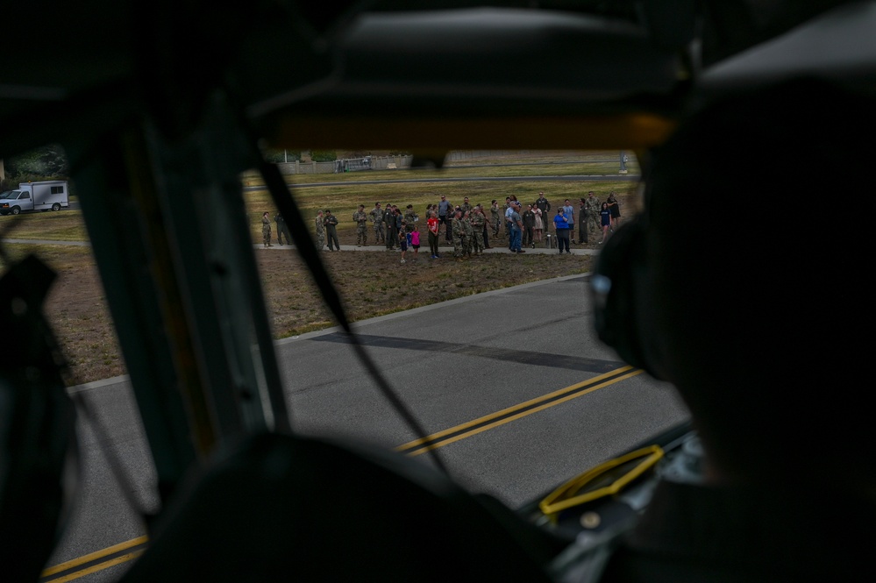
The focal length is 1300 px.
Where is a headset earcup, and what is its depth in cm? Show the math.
Location: (620, 292)
Edges: (620, 355), (623, 225)
Size in pixels = √((623 − 620)² + (355 − 225)²) = 130 px
Physical size ≈ 10.0 cm
Distance = focal length × physical size ÷ size in pixels = 1300 × 10.0 ÷ 130 = 100.0 cm
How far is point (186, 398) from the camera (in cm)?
117.3
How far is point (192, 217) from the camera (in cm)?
114.8
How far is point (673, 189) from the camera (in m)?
0.923
